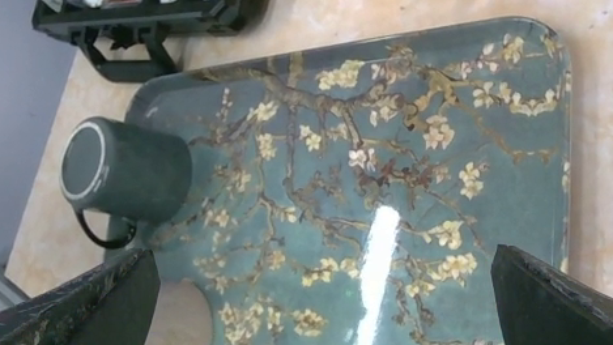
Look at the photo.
Could you check if the tray near (x=378, y=145) is to the left or right of the dark mug in this image?
right
Is the measured width of the dark mug below 0.2 m? Answer yes or no.
Yes.
